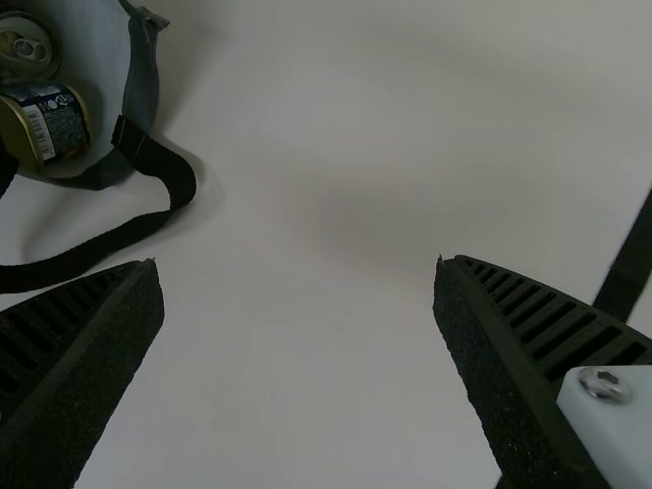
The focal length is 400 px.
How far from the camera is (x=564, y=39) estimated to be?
26.8 cm

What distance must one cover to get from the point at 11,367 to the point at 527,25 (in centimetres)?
33.3

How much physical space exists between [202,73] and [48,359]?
0.956 ft

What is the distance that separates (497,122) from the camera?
0.852 ft

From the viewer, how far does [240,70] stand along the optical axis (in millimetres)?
309

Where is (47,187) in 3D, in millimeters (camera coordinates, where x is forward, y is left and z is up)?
(310, 218, 44)

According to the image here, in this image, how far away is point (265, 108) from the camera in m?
0.295

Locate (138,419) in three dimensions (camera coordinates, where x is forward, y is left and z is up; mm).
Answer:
(245, 116, -108)

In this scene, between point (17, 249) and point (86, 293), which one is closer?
point (86, 293)

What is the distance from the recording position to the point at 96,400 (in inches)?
3.14

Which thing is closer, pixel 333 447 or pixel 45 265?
pixel 333 447

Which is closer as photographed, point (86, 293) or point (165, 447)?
point (86, 293)

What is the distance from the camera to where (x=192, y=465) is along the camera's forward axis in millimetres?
232

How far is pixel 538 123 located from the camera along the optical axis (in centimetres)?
25.4

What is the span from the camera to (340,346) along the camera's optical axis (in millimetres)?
237

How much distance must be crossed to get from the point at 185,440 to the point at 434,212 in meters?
0.204

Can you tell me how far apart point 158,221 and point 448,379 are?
0.215m
